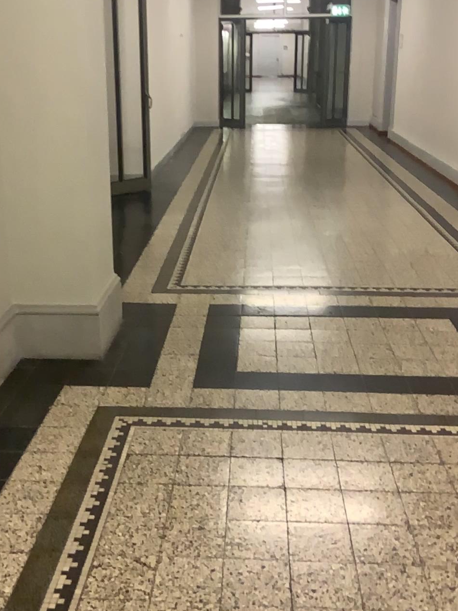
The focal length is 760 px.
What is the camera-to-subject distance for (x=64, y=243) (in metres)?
3.77

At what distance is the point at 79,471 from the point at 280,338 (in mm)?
1603

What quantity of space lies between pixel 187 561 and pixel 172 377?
1.36 m

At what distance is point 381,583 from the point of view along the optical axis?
2.33 metres

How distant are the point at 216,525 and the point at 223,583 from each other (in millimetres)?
281

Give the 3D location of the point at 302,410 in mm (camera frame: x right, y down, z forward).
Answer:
(319, 451, 3380)

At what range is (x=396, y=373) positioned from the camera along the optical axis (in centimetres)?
374

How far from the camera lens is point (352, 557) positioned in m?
2.44

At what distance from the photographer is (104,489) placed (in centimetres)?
277

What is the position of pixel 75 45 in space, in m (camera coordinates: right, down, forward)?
(-0.71, -1.20, 3.43)

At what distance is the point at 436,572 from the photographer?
2.38m

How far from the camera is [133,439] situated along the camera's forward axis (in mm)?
3119

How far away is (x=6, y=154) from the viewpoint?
3.62m

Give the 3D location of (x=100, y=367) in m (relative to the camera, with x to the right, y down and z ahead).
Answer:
(-0.64, 0.30, 3.82)

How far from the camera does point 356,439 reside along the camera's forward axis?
315cm
